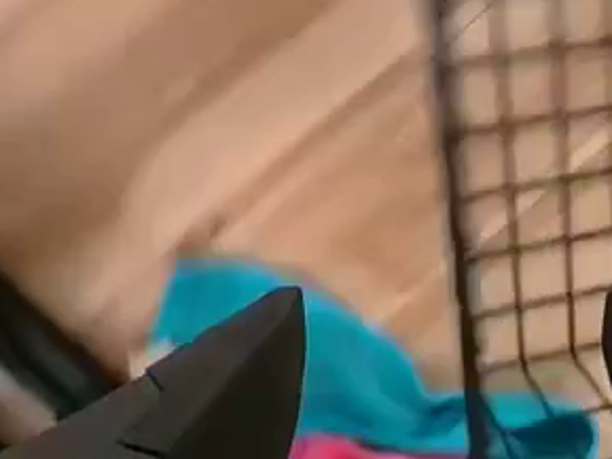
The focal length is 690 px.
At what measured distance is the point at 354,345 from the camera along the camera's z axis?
0.994ft

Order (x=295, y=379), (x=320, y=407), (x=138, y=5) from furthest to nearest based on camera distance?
(x=320, y=407) > (x=138, y=5) > (x=295, y=379)

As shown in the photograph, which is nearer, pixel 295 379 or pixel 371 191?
pixel 295 379

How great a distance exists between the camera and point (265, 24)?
0.863 ft

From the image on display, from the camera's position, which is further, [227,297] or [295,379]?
[227,297]

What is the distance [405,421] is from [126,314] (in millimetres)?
129

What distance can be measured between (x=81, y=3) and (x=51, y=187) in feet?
0.232

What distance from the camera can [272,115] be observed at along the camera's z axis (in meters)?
0.274

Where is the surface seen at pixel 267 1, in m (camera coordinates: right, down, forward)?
(-0.014, -0.086, 0.260)

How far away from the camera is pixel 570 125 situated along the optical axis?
283mm

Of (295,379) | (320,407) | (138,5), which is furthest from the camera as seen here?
(320,407)

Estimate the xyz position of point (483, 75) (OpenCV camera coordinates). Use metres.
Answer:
(0.073, -0.064, 0.273)

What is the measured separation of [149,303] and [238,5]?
0.126m

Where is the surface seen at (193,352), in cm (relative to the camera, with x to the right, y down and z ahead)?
(-1.3, 1.4, 8.3)

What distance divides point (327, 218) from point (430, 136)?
55 mm

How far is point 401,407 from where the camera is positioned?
307mm

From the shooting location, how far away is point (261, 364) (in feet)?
0.271

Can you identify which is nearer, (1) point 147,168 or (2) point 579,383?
(1) point 147,168

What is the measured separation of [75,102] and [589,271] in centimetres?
23.0

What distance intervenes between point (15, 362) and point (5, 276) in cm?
3.7

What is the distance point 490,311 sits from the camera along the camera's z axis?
309mm

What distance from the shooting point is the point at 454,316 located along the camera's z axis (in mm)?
308

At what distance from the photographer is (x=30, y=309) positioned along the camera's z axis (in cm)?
28.6
